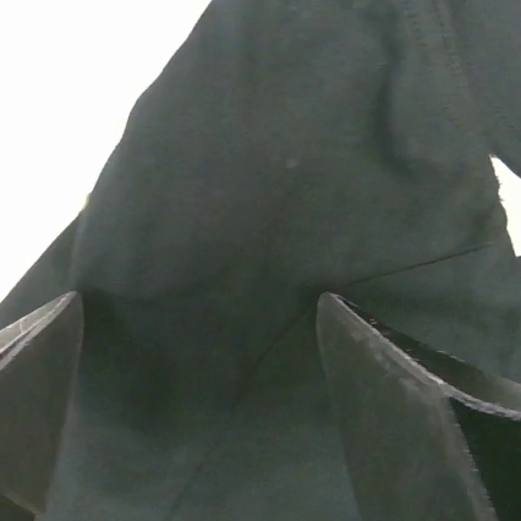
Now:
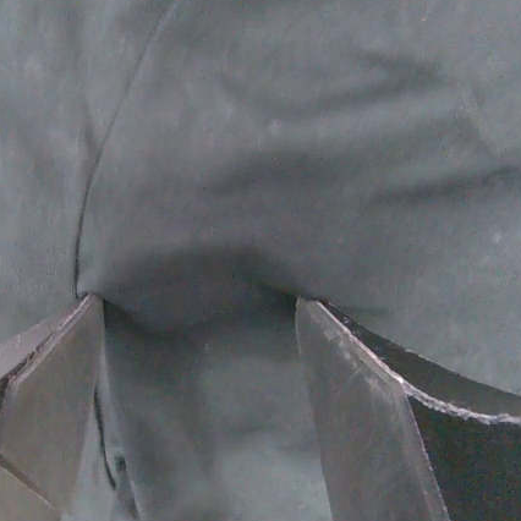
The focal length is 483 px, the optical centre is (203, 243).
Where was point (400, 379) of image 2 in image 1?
on the gripper
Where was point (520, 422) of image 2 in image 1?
on the gripper
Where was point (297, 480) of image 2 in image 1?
out of view
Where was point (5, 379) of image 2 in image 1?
on the gripper
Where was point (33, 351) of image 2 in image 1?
on the gripper
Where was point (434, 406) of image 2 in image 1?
on the gripper
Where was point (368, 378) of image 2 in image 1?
on the gripper
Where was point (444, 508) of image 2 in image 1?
on the gripper
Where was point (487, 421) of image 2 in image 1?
on the gripper
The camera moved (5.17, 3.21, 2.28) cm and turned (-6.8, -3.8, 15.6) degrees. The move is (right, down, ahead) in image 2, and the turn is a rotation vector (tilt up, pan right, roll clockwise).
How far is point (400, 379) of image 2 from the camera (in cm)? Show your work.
In image 1: it moves with the camera, so can't triangulate
Estimated depth ≈ 8.2 cm
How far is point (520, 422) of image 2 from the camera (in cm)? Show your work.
In image 1: it moves with the camera, so can't triangulate
Estimated depth ≈ 4.6 cm
